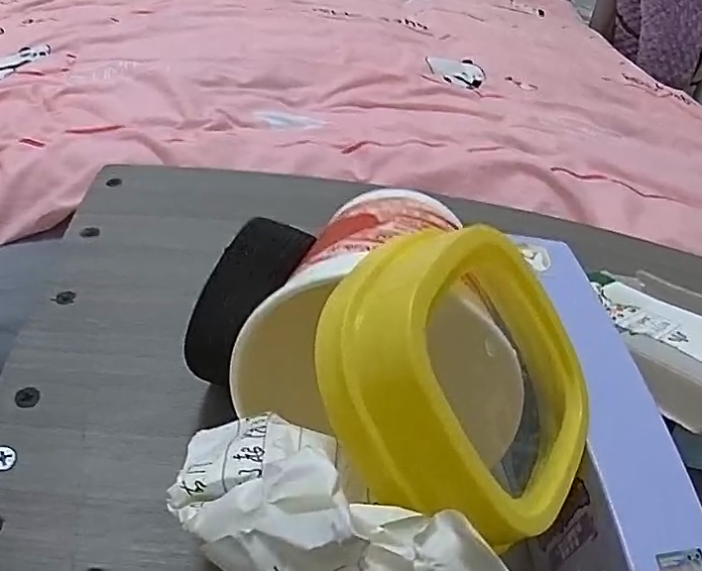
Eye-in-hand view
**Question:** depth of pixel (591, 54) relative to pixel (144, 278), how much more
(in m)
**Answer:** 0.911

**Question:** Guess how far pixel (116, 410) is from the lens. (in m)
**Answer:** 0.174

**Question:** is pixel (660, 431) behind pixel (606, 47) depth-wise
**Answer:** No

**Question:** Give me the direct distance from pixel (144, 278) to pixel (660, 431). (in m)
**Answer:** 0.184

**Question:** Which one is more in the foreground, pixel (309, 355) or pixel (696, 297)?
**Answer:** pixel (309, 355)

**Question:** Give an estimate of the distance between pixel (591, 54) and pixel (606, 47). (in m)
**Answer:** 0.286

